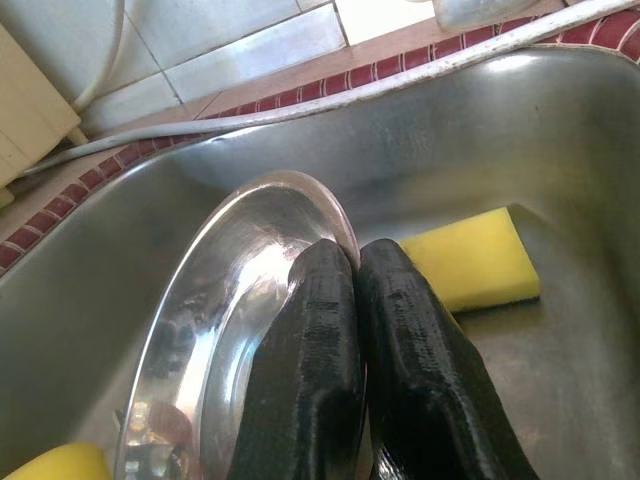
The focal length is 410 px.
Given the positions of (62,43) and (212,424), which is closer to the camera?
(212,424)

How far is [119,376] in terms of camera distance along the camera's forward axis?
0.340 metres

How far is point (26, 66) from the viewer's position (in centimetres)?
38.8

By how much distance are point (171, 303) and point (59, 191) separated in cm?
22.7

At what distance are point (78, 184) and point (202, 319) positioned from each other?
231 millimetres

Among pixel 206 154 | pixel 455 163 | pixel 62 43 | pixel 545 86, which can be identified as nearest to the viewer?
pixel 545 86

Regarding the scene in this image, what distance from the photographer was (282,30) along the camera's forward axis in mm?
335

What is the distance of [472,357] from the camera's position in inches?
2.48

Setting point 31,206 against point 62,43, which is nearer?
point 31,206

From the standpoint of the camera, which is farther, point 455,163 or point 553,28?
point 455,163

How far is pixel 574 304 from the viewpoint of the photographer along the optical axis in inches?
9.19

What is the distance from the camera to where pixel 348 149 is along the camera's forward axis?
28.9 centimetres

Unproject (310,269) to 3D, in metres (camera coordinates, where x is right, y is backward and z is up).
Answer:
(-0.001, -0.082, -0.007)

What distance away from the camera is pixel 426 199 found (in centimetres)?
30.2

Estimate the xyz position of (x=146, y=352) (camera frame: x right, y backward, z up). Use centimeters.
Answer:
(-8.0, -18.7, -5.5)

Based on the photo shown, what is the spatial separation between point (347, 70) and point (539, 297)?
0.200m

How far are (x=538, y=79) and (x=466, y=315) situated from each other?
152mm

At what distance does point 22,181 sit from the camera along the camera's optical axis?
0.410 m

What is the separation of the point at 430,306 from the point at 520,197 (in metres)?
0.239

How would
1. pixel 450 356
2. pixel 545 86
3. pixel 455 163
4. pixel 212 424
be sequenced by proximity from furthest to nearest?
pixel 455 163 > pixel 545 86 > pixel 212 424 > pixel 450 356

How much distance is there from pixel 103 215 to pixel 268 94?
0.576 feet

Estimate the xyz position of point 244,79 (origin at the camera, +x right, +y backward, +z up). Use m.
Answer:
(-0.068, -0.374, 0.145)

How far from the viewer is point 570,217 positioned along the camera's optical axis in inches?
9.52
